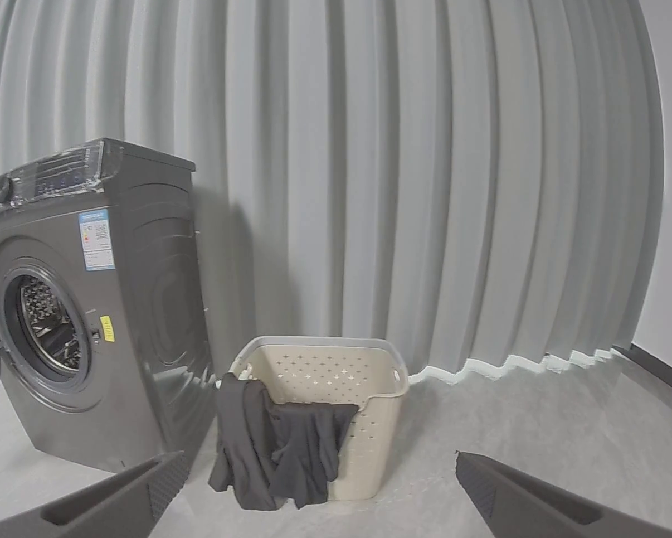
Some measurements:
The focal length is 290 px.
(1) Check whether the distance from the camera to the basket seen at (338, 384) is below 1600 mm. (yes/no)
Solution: yes
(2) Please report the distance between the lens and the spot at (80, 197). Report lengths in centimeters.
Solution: about 42.0 cm
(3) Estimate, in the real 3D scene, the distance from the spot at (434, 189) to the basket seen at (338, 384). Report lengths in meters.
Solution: about 0.748 m
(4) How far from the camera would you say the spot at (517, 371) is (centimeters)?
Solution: about 123.6 cm
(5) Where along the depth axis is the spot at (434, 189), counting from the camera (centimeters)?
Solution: about 101.8 cm
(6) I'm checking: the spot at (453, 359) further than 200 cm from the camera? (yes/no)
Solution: no
